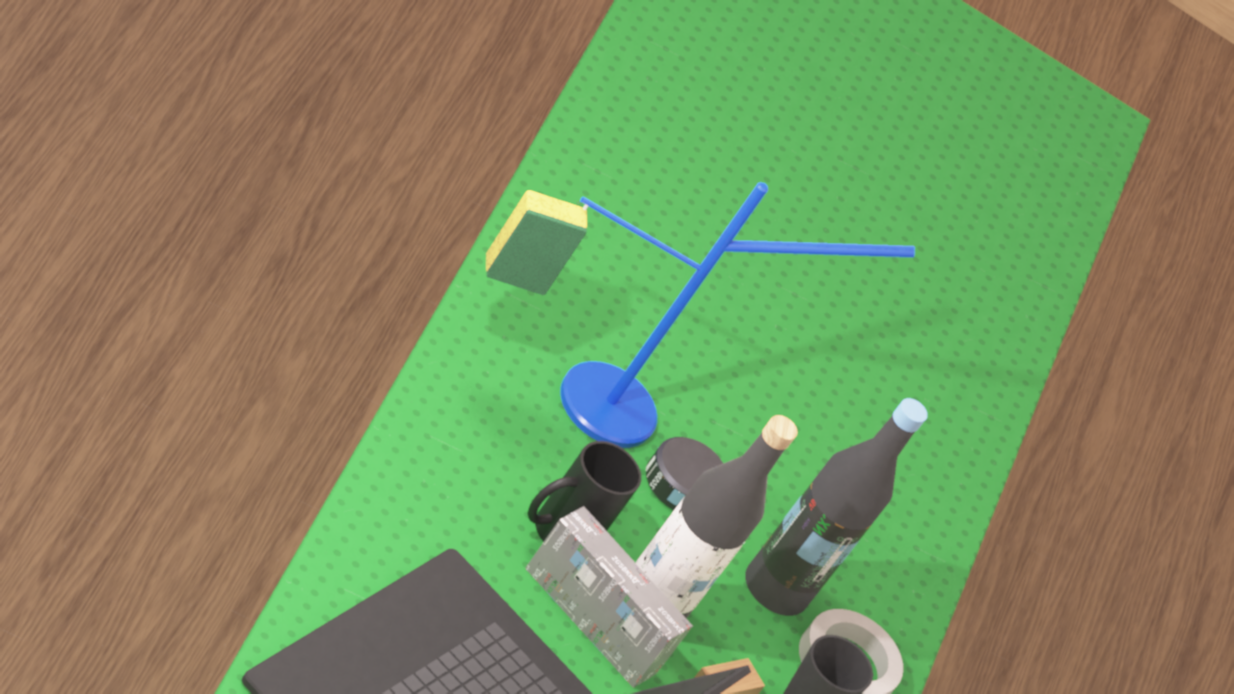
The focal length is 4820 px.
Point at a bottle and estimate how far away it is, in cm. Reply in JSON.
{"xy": [831, 517], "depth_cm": 494.6}
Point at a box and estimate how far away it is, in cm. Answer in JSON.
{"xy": [608, 597], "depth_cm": 486.0}
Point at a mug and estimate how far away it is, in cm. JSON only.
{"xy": [588, 487], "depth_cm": 489.3}
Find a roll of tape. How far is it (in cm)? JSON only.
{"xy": [865, 639], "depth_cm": 506.6}
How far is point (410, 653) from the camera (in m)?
4.753
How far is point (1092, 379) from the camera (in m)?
7.041
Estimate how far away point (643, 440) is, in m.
5.111
